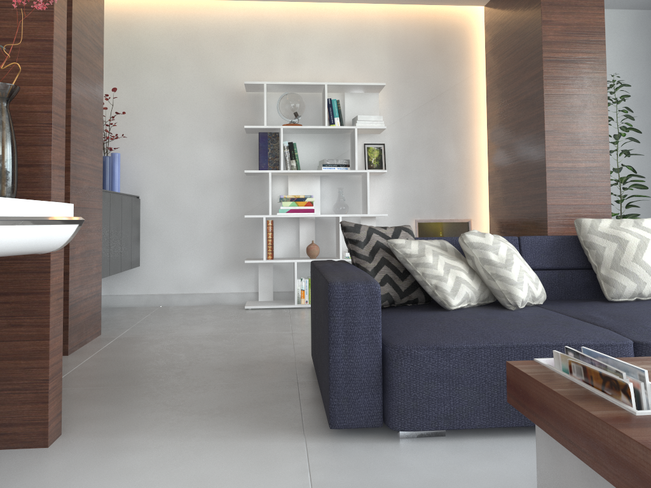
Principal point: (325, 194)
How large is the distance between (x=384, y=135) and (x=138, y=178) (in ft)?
6.95

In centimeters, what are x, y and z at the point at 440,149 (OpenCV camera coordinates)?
(101, -39, 493)

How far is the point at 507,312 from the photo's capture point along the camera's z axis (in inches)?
88.4

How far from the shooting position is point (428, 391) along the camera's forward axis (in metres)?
1.75

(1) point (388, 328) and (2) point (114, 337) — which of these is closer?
(1) point (388, 328)

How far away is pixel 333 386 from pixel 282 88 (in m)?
3.26

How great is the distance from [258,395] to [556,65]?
9.71 ft

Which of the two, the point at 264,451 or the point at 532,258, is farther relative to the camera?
the point at 532,258

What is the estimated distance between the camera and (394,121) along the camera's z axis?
4.91 m

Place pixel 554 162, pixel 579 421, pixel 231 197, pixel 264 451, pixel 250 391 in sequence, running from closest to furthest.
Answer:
pixel 579 421 < pixel 264 451 < pixel 250 391 < pixel 554 162 < pixel 231 197

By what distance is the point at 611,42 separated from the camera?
4.98m

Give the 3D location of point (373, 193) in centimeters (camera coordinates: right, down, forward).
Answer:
(42, 0, 486)

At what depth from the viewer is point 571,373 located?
1.25 meters

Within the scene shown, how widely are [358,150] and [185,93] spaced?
1.56 m

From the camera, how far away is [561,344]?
5.89ft

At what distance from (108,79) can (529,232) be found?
3.58 meters

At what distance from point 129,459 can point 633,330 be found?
1.71 meters

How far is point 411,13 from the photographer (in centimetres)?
497

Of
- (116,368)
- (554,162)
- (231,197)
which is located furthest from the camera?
(231,197)

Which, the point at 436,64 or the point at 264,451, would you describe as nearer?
the point at 264,451

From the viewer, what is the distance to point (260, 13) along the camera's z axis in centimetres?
486

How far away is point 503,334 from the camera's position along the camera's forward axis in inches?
73.5

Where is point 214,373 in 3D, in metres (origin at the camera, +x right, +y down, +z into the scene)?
(-0.51, 0.82, 2.56)
